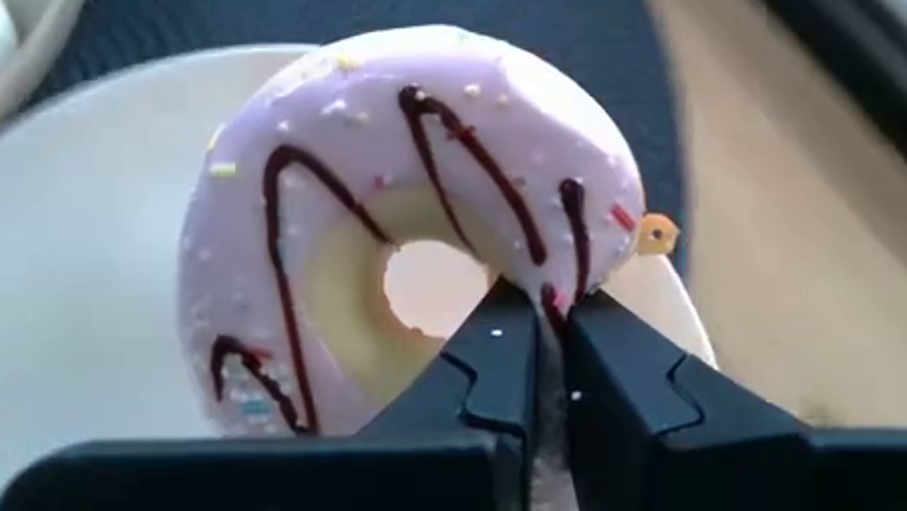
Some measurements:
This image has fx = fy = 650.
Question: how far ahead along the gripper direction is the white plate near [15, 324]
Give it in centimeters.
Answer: 3.8 centimeters

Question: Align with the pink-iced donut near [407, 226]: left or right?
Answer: left

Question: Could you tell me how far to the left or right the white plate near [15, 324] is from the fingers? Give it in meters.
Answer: left: 0.125 meters

